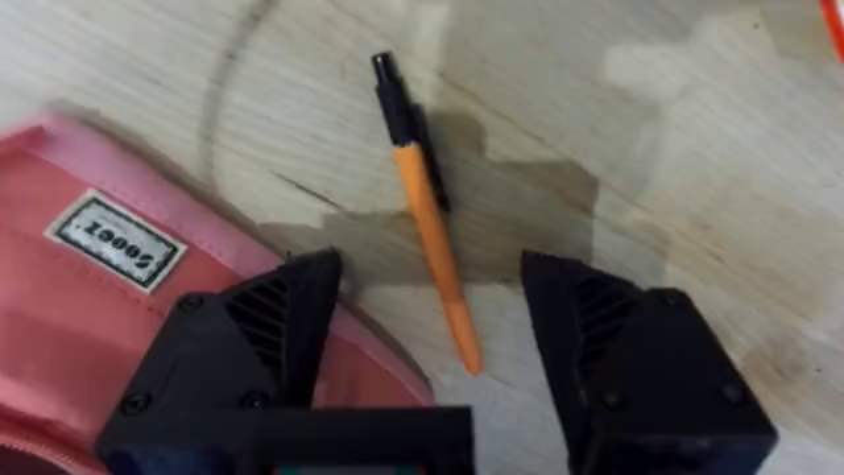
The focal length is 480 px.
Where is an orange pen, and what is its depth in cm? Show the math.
Pixel: (425, 214)
Edges: (412, 218), (449, 207)
Size in pixels = sqrt((449 - 412)**2 + (218 - 207)**2) = 39 px
Real size ~ 1.5 cm
Depth = focal length * real size / size in pixels = 480 * 1.5 / 39 = 18.5 cm
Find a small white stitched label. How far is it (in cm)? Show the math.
Pixel: (114, 238)
Edges: (101, 265), (133, 212)
Size in pixels = sqrt((133 - 101)**2 + (265 - 212)**2) = 62 px
Real size ~ 2.1 cm
Depth = focal length * real size / size in pixels = 480 * 2.1 / 62 = 16.3 cm
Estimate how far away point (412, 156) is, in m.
0.178
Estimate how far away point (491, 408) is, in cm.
24.1
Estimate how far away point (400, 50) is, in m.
0.173
